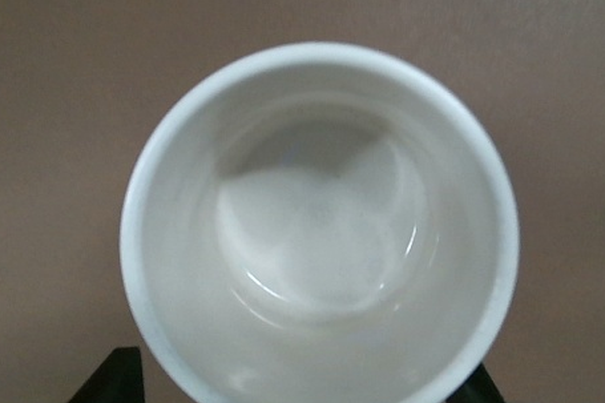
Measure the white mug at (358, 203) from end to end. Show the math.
True span ≈ 10.9 cm
Edge pixels: (178, 384), (459, 103)
Apparent span = sqrt((459 - 178)^2 + (384 - 103)^2) = 397 px
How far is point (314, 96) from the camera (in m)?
0.167
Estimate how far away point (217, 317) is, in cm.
15.3
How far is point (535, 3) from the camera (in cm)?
21.4
